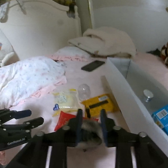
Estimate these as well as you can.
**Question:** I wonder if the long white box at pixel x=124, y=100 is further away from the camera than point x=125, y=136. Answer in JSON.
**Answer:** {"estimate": true}

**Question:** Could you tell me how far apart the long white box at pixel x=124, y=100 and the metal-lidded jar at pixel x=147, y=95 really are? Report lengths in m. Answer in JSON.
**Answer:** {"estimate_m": 0.067}

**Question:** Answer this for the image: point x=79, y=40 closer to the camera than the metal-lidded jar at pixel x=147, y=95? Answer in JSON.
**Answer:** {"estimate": false}

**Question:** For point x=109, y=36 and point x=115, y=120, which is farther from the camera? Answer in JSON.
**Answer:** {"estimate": "point x=109, y=36"}

